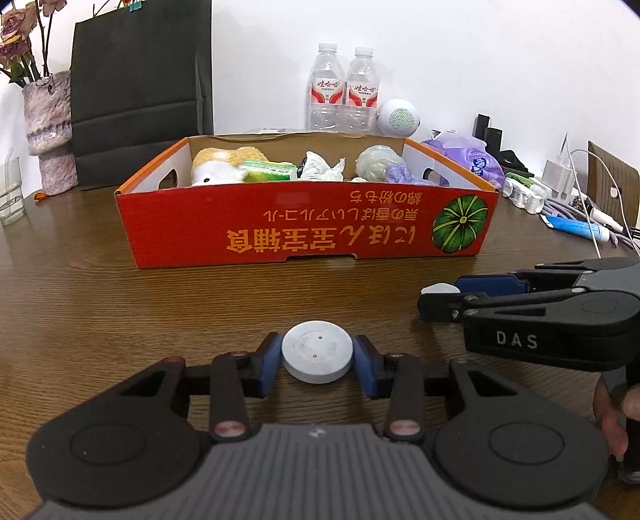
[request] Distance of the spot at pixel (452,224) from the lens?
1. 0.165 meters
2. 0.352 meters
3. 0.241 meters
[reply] 3
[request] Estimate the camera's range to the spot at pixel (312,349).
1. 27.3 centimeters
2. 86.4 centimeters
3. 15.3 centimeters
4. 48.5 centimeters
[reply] 3
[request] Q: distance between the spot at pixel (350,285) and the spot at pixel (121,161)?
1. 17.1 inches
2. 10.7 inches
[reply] 1
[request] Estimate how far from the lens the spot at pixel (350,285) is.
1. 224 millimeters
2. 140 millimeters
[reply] 1
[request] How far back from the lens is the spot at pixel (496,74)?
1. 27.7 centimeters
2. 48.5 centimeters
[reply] 2
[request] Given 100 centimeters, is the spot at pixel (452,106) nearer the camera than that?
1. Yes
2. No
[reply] 1
